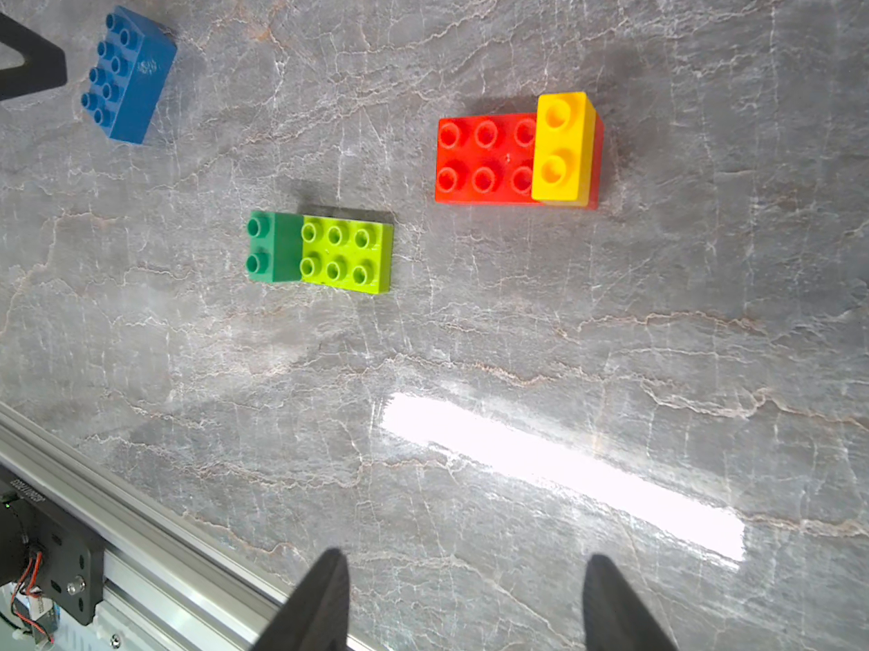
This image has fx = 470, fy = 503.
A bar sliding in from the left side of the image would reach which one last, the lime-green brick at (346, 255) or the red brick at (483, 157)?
the red brick
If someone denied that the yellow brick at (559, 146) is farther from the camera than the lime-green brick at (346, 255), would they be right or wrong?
right
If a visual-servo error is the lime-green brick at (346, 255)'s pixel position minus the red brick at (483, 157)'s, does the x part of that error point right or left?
left
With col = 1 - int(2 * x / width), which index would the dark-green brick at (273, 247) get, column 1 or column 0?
column 1
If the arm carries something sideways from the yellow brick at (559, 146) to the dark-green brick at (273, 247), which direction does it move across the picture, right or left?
left
